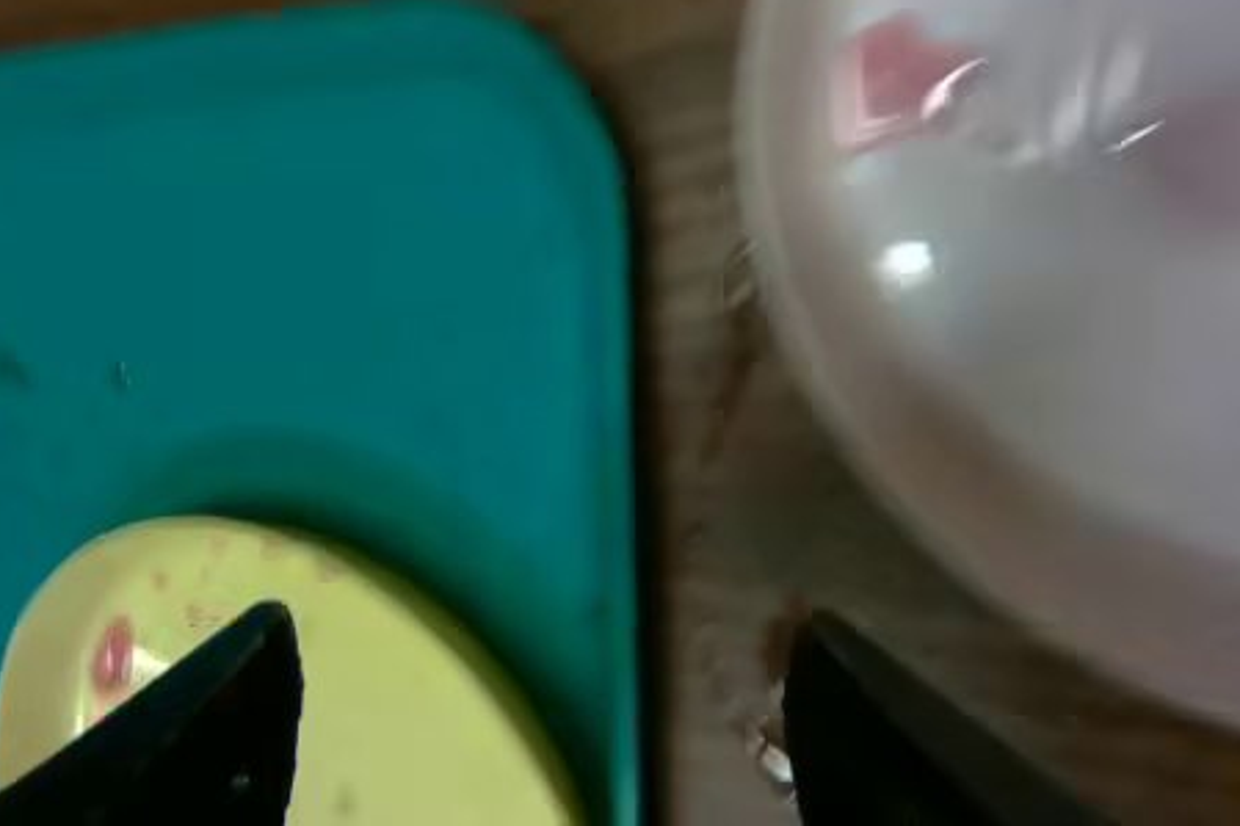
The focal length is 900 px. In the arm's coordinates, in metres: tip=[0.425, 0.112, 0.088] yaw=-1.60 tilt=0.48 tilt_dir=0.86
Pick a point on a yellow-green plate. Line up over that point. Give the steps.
Yellow-green plate: pixel (388, 722)
Spot straight below the gripper: (717, 442)
Error right in the image ≈ -0.077 m
Error up in the image ≈ -0.078 m
Image right, in the arm's axes = (cos(yaw), sin(yaw)) = (cos(-1.60), sin(-1.60)) = (-0.029, -1.000)
Image up, in the arm's axes = (-sin(yaw), cos(yaw)) = (1.000, -0.029)
Move = error right × image right + error up × image up = -0.077 × (-0.029, -1.000) + (-0.078) × (1.000, -0.029) = (-0.076, 0.079) m
Target = tip + move = (0.425, 0.112) + (-0.076, 0.079) = (0.349, 0.191) m
Length of the move = √((-0.076)² + 0.079²) = 0.110 m
Lined up before the move (within 0.02 m)? 0.110 ≥ 0.02, so no
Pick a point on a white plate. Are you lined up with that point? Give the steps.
White plate: pixel (1100, 247)
Spot straight below the gripper: (717, 442)
Error right in the image ≈ 0.064 m
Error up in the image ≈ 0.040 m
Image right, in the arm's axes = (cos(yaw), sin(yaw)) = (cos(-1.60), sin(-1.60)) = (-0.029, -1.000)
Image up, in the arm's axes = (-sin(yaw), cos(yaw)) = (1.000, -0.029)
Move = error right × image right + error up × image up = 0.064 × (-0.029, -1.000) + 0.040 × (1.000, -0.029) = (0.038, -0.065) m
Target = tip + move = (0.425, 0.112) + (0.038, -0.065) = (0.463, 0.047) m
Length of the move = √(0.038² + (-0.065)²) = 0.075 m
Lined up (within 0.02 m)? 0.075 ≥ 0.02, so no
